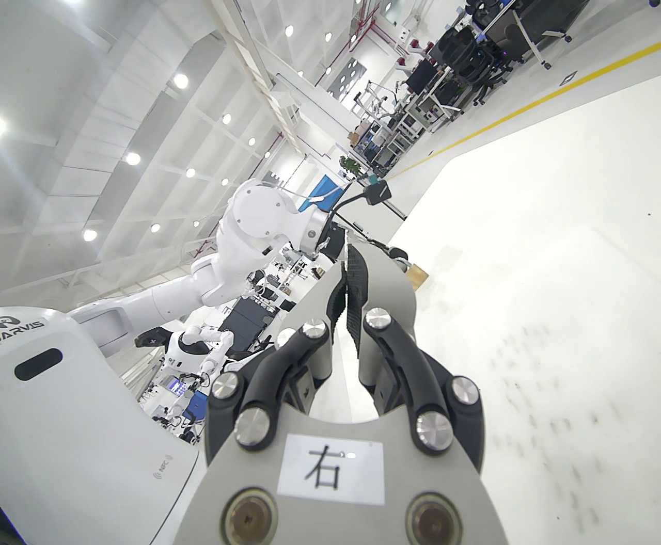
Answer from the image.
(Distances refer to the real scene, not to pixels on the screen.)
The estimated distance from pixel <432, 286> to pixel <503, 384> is 0.208 meters.
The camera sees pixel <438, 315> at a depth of 0.348 meters.
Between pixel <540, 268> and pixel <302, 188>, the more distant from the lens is pixel <302, 188>.
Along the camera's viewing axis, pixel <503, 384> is 0.209 meters out.
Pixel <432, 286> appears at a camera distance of 0.406 meters.
